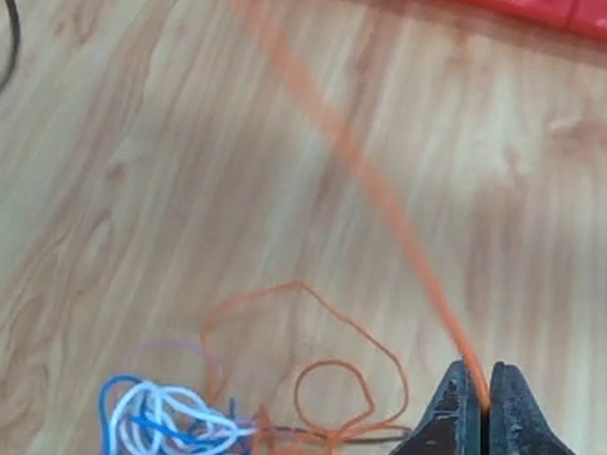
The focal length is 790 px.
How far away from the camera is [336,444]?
15.37 inches

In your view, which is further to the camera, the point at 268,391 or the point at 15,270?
the point at 15,270

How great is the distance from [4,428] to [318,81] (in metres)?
0.256

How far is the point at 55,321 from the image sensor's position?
1.399ft

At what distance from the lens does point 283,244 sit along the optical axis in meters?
0.448

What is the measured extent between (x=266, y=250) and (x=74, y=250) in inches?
3.79

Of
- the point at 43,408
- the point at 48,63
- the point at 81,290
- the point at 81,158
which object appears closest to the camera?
the point at 43,408

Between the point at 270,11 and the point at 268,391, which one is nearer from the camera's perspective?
the point at 268,391

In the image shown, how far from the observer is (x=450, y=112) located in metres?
0.494

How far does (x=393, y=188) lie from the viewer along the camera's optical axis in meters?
0.466

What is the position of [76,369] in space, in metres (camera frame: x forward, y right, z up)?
(0.413, -0.106, -0.070)

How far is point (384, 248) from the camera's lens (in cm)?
44.6

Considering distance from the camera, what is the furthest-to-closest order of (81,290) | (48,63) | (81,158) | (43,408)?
(48,63)
(81,158)
(81,290)
(43,408)

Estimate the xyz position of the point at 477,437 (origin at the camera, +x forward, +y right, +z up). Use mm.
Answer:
(101, 23, -28)

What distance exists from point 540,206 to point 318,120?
0.466 ft

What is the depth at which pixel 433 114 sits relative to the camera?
19.41 inches

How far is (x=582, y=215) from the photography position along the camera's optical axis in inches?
17.97

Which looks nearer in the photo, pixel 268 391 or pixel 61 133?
pixel 268 391

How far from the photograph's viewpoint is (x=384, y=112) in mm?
494

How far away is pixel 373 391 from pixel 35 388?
0.159m

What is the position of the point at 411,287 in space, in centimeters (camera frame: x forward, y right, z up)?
(43.3, 5.9, -3.3)

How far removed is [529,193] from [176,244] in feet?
0.661

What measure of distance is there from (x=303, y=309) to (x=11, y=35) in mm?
242
